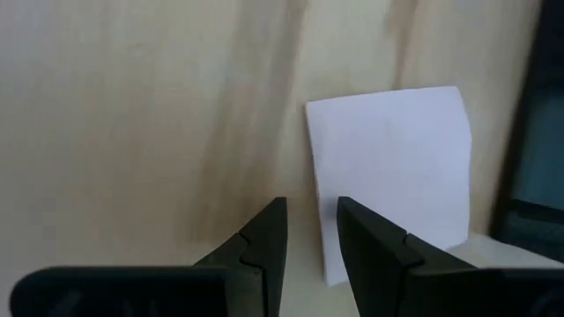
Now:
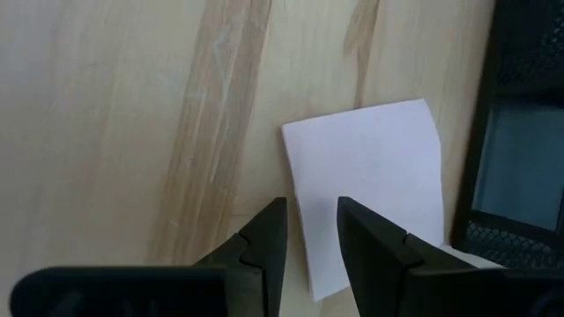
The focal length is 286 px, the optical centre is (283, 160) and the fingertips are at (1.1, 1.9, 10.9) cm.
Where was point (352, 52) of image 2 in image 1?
[391, 34]
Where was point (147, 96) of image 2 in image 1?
[189, 78]
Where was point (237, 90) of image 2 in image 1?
[276, 72]
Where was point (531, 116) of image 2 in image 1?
out of view
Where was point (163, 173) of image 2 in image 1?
[200, 158]
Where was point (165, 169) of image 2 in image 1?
[202, 153]
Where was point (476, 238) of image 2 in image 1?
[515, 228]
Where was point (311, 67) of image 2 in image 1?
[350, 49]
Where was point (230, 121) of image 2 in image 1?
[269, 102]
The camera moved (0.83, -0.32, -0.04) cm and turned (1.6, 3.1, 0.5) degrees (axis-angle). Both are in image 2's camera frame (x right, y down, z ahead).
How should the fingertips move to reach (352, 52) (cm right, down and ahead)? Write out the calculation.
Same point in image 1: (391, 34)
Lens distortion: small
Corrected for the turn = (391, 34) rotated by (-1.6, -3.1, -0.5) degrees = (371, 45)
Parallax in x = 371 - 352 = 19 px
Pixels from centre = 371 - 283 = 88 px
Depth = (focal length * move right - pixels from centre * move ahead) / parallax = (286 * 0.83 - 88 * (-0.04)) / 19 = (237.38 - (-3.52)) / 19 = 240.9 / 19 = 12.7 cm
Right of the camera = (x - centre x) * depth / focal length = (352 - 283) * 12.7 / 286 = 3.1 cm
Down from the camera = (y - centre y) * depth / focal length = (52 - 160) * 12.7 / 286 = -4.8 cm
Offset = (right, down, depth) - fingertips = (3.1, -4.8, 12.7) - (1.1, 1.9, 10.9) = (2.0, -6.7, 1.8) cm
Between the fingers? no
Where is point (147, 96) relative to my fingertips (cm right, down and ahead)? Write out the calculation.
Same point in image 1: (189, 78)
Lens distortion: small
Corrected for the turn = (189, 78) rotated by (-1.6, -3.1, -0.5) degrees = (172, 86)
Parallax in x = 172 - 147 = 25 px
Pixels from centre = 172 - 283 = -111 px
Depth = (focal length * move right - pixels from centre * move ahead) / parallax = (286 * 0.83 - (-111) * (-0.04)) / 25 = (237.38 - 4.44) / 25 = 232.94 / 25 = 9.3 cm
Right of the camera = (x - centre x) * depth / focal length = (147 - 283) * 9.3 / 286 = -4.4 cm
Down from the camera = (y - centre y) * depth / focal length = (96 - 160) * 9.3 / 286 = -2.1 cm
Offset = (right, down, depth) - fingertips = (-4.4, -2.1, 9.3) - (1.1, 1.9, 10.9) = (-5.5, -4.0, -1.6) cm
Between the fingers? no
